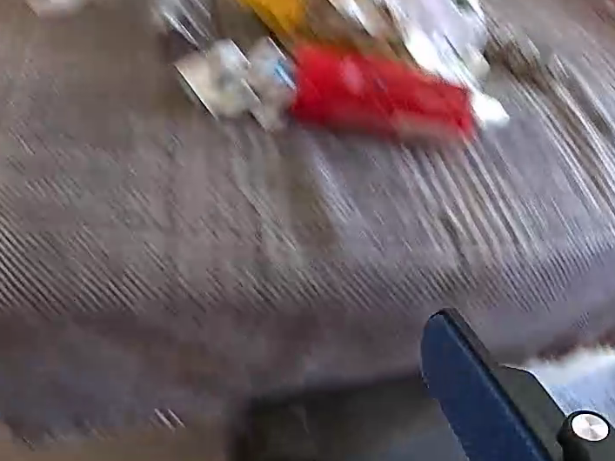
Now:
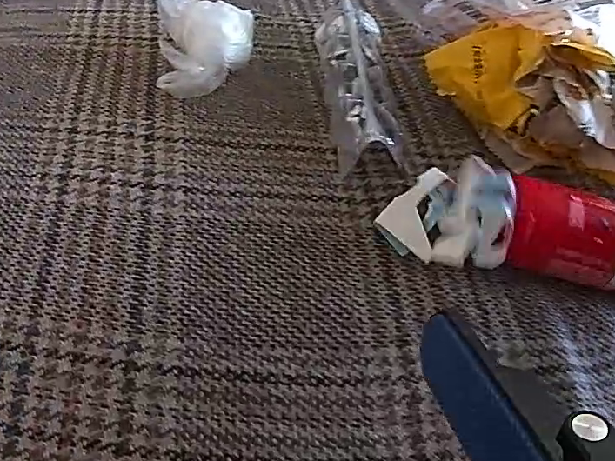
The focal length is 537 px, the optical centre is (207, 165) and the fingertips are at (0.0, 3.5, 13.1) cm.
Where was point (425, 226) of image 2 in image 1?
[208, 84]
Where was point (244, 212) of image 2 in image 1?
[81, 85]
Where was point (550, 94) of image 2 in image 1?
out of view
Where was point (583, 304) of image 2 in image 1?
[351, 148]
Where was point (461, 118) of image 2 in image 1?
[267, 29]
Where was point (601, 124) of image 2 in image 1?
[368, 17]
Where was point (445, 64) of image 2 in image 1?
out of view
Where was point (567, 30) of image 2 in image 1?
out of view
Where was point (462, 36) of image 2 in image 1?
out of view
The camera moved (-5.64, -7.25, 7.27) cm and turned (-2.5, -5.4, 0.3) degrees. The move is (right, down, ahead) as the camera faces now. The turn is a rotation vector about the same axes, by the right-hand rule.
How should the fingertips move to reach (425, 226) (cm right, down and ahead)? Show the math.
In image 1: (208, 84)
Lens distortion: too large to triangulate
Estimated depth ≈ 18.3 cm
Right of the camera ≈ 7.9 cm
Down from the camera ≈ 2.2 cm
From the fingertips = (right, down, depth) − fingertips = (7.9, 2.2, 18.3) − (0.0, 3.5, 13.1) = (7.9, -1.3, 5.2) cm
Between the fingers? no
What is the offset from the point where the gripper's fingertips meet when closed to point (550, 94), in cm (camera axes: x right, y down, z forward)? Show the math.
In image 1: out of view, so can't triangulate
Estimated depth ≈ 18.9 cm
Right of the camera ≈ 14.2 cm
Down from the camera ≈ -3.0 cm
From the fingertips = (right, down, depth) − fingertips = (14.2, -3.0, 18.9) − (0.0, 3.5, 13.1) = (14.2, -6.5, 5.8) cm
Between the fingers? no
